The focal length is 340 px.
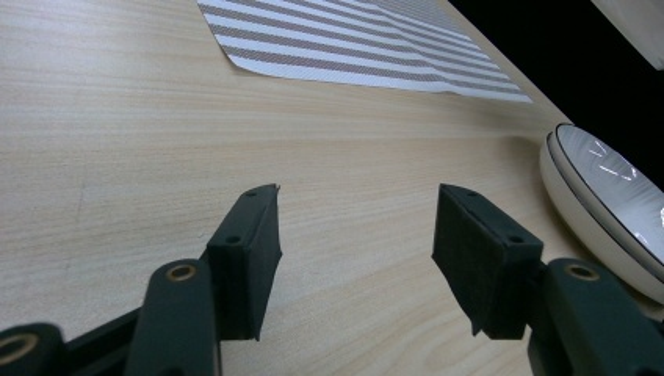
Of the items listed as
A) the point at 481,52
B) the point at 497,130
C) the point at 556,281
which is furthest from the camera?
the point at 481,52

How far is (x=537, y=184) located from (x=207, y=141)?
11.61 inches

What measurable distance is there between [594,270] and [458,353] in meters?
0.11

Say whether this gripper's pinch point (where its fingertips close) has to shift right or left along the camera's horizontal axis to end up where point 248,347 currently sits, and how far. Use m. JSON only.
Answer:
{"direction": "left", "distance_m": 0.038}

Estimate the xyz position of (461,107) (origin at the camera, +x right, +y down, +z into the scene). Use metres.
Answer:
(0.129, -0.081, 0.339)

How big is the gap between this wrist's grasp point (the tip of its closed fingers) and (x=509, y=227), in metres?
0.05

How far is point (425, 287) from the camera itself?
0.556ft

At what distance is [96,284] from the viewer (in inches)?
4.12

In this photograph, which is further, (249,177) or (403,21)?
(403,21)

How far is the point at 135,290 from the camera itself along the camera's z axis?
109mm

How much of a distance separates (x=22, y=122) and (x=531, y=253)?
0.550ft

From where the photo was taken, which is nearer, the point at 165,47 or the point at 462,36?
the point at 165,47

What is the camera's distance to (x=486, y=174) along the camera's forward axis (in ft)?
0.91

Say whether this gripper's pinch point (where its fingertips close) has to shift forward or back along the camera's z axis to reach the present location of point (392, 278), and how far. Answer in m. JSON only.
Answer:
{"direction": "forward", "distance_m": 0.049}

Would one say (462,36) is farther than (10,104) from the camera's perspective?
Yes

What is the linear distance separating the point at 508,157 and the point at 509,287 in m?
0.28

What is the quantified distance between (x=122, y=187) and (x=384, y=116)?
0.18 meters

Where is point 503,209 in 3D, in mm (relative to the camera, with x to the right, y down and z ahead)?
(129, 16, 254)

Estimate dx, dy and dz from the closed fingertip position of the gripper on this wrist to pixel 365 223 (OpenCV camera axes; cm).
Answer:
(0.8, 1.1, 6.3)

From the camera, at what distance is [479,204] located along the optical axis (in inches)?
3.47

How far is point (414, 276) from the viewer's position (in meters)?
0.17

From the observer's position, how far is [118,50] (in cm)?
16.6

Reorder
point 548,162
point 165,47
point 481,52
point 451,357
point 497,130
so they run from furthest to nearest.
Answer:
point 481,52, point 497,130, point 548,162, point 165,47, point 451,357

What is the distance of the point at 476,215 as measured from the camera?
0.08m

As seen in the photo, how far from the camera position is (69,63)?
148mm

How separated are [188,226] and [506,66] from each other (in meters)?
0.57

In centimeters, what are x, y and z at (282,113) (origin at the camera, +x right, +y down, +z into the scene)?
(-2.9, -4.4, 19.8)
